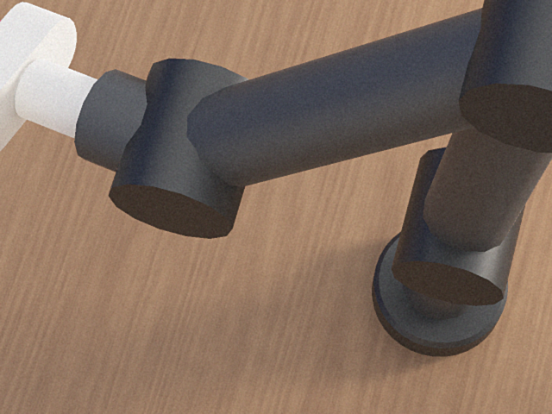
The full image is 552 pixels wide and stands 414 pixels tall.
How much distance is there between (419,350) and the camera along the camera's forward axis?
53.03 inches

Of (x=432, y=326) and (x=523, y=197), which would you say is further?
(x=432, y=326)

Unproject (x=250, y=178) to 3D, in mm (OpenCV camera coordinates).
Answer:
(-16, -18, 1037)

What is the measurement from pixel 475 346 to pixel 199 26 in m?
0.381

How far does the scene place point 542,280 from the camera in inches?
54.44

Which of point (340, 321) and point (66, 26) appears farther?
point (340, 321)

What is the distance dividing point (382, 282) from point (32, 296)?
0.296 m

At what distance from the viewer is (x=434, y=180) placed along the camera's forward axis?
1143 mm

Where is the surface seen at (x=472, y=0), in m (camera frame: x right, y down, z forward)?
(0.178, -0.188, 1.473)

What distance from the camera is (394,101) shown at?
94.5 centimetres

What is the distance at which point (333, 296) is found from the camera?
137.6 cm

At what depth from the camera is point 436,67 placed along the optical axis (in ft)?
3.032

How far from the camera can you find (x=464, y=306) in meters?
1.310

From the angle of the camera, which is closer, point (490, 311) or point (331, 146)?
point (331, 146)

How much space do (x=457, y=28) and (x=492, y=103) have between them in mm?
57

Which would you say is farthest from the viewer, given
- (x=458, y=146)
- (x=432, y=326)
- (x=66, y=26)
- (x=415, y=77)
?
(x=432, y=326)

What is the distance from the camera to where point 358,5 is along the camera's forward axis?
1470 mm

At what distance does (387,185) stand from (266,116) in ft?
1.394

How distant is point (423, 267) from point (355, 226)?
222 mm

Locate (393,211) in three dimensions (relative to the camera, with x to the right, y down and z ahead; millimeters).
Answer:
(102, 4, 1403)

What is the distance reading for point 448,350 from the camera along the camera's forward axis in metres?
1.336

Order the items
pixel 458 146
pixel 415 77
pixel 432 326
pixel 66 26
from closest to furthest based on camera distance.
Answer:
1. pixel 415 77
2. pixel 458 146
3. pixel 66 26
4. pixel 432 326

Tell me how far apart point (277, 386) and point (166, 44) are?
329 mm
